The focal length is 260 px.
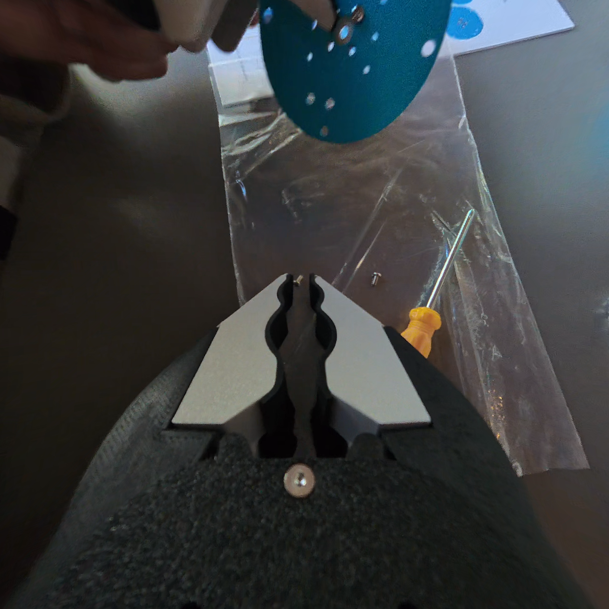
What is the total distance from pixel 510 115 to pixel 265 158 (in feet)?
0.59

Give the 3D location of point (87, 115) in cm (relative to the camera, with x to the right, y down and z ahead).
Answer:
(-15.9, -13.9, 18.8)

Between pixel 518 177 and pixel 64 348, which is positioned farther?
pixel 518 177

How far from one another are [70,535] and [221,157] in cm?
19.8

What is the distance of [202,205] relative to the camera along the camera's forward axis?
0.17m

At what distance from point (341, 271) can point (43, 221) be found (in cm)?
19.9

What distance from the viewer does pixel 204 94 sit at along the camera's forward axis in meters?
0.19

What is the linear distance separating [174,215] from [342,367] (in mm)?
156

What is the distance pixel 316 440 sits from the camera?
140 millimetres

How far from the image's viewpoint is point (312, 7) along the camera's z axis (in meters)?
0.10

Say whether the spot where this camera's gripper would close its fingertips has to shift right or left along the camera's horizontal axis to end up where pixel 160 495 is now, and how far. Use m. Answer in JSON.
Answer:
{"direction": "left", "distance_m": 0.026}

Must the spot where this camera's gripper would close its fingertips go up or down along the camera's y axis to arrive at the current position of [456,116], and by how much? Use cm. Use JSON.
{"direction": "up", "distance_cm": 12.2}

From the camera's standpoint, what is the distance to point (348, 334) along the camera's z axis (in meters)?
0.09

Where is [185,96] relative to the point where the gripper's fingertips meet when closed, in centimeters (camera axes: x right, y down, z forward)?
(-8.8, -14.0, 3.9)

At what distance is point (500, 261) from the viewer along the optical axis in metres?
0.16

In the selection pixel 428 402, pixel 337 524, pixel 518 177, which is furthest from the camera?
pixel 518 177

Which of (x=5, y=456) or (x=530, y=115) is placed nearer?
(x=5, y=456)

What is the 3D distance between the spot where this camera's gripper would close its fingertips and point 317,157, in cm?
9.3

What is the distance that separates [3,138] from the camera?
0.557 ft

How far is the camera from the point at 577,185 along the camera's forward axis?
6.83 inches

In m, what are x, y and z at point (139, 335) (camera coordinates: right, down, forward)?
(-0.099, 0.018, 0.153)

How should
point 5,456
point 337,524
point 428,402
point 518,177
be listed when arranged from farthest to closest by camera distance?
point 518,177 > point 5,456 > point 428,402 > point 337,524

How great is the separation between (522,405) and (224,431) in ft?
0.54

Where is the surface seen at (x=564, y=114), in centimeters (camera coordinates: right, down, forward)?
(18.9, -13.9, 18.6)

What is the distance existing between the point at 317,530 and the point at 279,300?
3.10 inches

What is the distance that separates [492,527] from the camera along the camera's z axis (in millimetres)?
44

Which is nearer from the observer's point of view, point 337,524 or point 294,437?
point 337,524
